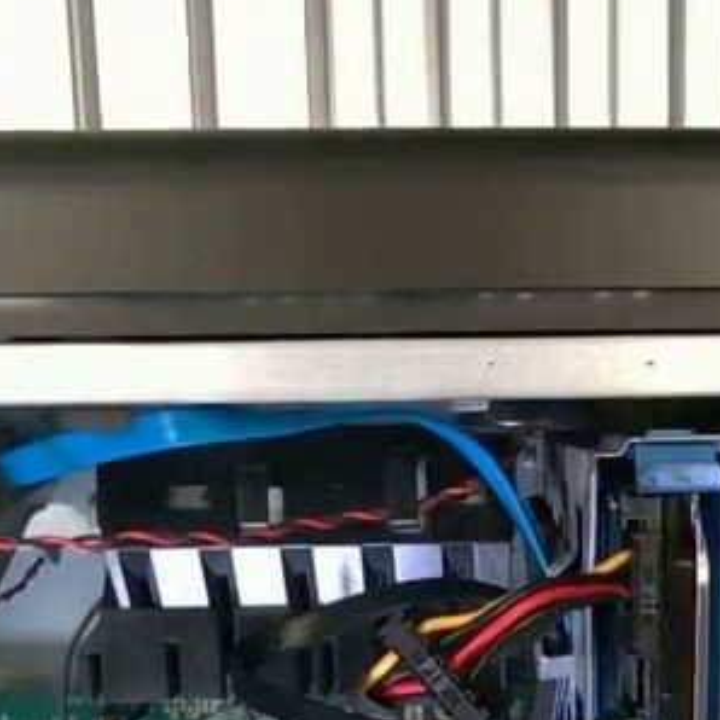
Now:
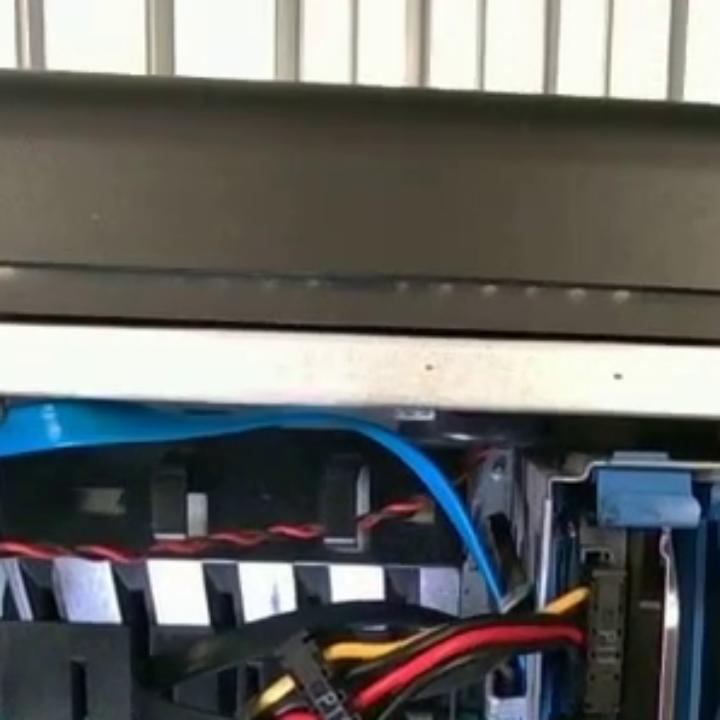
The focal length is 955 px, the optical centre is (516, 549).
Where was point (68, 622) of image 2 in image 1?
[162, 607]
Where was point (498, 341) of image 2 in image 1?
[548, 339]
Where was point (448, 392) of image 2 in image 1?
[502, 384]
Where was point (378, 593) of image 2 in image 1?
[436, 569]
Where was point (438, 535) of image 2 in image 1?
[488, 514]
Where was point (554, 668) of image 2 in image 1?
[603, 621]
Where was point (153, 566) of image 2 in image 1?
[236, 553]
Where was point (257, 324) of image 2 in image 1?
[344, 335]
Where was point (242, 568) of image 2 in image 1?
[316, 552]
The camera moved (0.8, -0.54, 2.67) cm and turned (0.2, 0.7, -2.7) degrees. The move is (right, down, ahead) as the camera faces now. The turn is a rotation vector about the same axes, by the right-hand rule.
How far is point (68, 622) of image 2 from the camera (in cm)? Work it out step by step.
Same point in image 1: (162, 607)
Lens distortion: small
With the camera's turn undone = (162, 607) rotated by (-0.2, -0.7, 2.7) degrees = (146, 594)
Parallax in x = 146 - 68 = 78 px
Pixels from centre = 146 - 516 = -370 px
Depth = (focal length * move right - pixels from centre * move ahead) / parallax = (955 * 0.8 - (-370) * 2.67) / 78 = (764 - (-987.9)) / 78 = 1751.9 / 78 = 22.5 cm
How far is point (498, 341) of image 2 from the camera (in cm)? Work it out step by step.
Same point in image 1: (548, 339)
Lens distortion: small
With the camera's turn undone = (548, 339) rotated by (-0.2, -0.7, 2.7) degrees = (546, 344)
Parallax in x = 546 - 498 = 48 px
Pixels from centre = 546 - 516 = 30 px
Depth = (focal length * move right - pixels from centre * move ahead) / parallax = (955 * 0.8 - 30 * 2.67) / 48 = (764 - 80.1) / 48 = 683.9 / 48 = 14.2 cm
